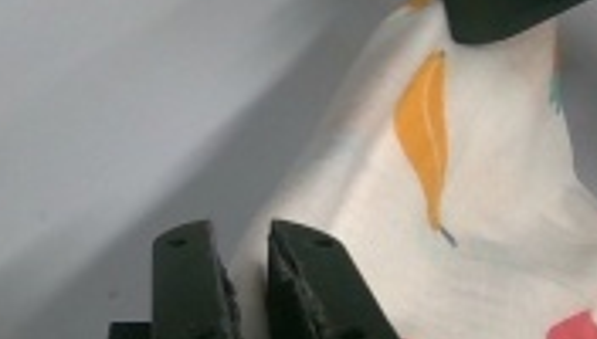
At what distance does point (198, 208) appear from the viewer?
159mm

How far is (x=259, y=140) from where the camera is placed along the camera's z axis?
17.9 cm

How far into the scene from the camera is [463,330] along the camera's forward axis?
0.150 meters

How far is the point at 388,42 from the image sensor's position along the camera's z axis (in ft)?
0.583

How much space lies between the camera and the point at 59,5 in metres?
0.171

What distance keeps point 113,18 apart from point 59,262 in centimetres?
6.9

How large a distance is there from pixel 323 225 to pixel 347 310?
35 millimetres

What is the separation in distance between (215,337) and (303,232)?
2.4 centimetres

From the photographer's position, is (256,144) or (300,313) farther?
(256,144)

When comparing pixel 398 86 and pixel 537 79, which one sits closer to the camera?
pixel 398 86

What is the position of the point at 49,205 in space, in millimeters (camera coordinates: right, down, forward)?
(-50, 7, 141)

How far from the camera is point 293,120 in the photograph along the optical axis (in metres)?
0.189

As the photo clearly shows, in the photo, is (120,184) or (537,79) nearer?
(120,184)

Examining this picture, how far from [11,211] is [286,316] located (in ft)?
0.240

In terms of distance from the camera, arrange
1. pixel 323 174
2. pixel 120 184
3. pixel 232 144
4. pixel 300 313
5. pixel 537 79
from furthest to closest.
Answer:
1. pixel 537 79
2. pixel 232 144
3. pixel 120 184
4. pixel 323 174
5. pixel 300 313

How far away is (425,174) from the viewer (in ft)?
0.539

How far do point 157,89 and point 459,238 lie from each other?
7.6 centimetres

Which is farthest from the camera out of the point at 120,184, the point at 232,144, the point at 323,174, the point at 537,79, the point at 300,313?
the point at 537,79

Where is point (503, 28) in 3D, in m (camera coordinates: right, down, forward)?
(0.046, -0.032, 0.184)

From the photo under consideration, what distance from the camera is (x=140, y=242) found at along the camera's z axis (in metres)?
0.147

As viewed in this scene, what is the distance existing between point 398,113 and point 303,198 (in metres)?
0.051

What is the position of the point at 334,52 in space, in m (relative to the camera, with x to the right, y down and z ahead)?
(0.009, -0.032, 0.212)

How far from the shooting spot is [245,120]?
181mm
